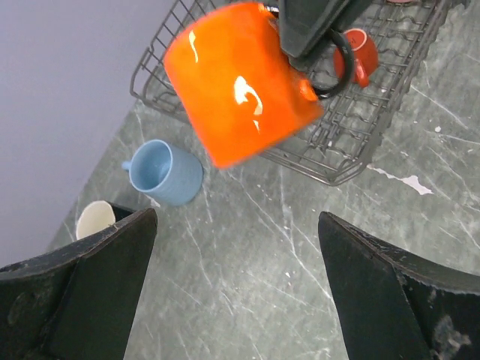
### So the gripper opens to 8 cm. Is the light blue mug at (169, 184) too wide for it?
yes

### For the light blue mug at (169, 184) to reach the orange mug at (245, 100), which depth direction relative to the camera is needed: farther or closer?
closer

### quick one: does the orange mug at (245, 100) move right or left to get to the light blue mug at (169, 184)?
left

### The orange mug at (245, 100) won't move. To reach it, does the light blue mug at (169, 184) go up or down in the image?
up

